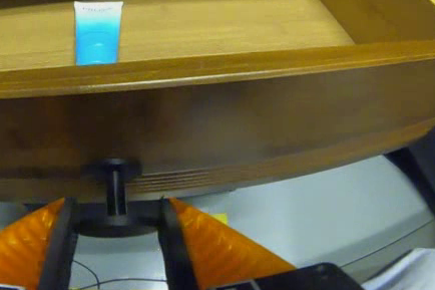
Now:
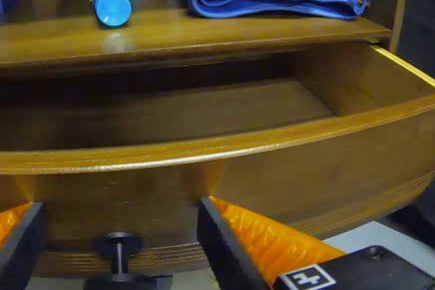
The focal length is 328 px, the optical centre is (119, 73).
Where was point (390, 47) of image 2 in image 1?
out of view
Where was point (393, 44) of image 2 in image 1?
out of view
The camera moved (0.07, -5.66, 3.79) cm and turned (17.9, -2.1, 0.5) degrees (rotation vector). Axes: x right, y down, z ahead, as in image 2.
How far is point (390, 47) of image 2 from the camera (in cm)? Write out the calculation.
Same point in image 1: out of view, so can't triangulate
Estimated depth ≈ 22.5 cm
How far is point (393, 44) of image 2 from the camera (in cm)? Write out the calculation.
Same point in image 1: out of view, so can't triangulate
Estimated depth ≈ 22.3 cm
